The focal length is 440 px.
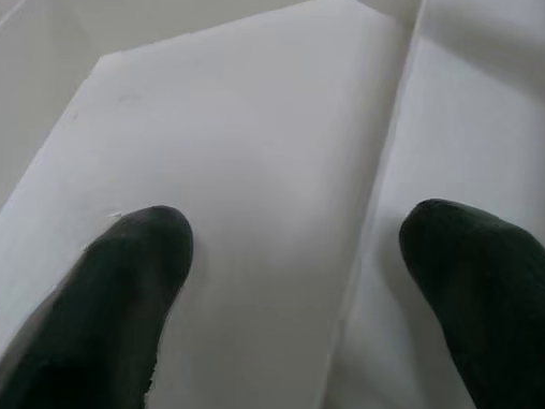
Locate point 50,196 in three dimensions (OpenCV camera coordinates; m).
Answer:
(-0.078, -0.003, 0.150)

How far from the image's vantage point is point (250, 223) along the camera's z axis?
0.401 ft

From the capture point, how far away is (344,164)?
0.416ft

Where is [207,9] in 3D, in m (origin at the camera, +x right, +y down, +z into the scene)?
(-0.028, -0.083, 0.183)

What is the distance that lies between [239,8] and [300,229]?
0.113 m

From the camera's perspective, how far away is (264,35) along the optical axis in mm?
177

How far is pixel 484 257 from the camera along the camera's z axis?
0.234 feet

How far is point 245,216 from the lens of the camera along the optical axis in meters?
0.125

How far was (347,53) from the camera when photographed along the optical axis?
16.2cm

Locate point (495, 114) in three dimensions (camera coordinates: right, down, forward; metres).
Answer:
(0.066, -0.027, 0.130)

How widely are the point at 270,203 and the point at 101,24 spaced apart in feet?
0.404

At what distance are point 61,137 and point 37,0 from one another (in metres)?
0.055

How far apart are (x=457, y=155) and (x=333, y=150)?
0.115 feet

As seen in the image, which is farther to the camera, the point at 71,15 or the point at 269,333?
the point at 71,15

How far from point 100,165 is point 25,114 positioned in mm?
40

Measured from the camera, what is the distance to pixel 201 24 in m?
0.186

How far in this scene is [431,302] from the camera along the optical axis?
0.086 m

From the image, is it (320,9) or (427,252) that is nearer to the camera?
(427,252)

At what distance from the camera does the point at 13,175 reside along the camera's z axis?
0.513 ft

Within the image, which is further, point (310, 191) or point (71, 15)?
point (71, 15)

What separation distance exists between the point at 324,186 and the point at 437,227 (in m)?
0.043

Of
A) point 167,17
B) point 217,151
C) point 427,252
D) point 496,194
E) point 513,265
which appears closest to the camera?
point 513,265

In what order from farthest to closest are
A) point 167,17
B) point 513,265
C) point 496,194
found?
1. point 167,17
2. point 496,194
3. point 513,265
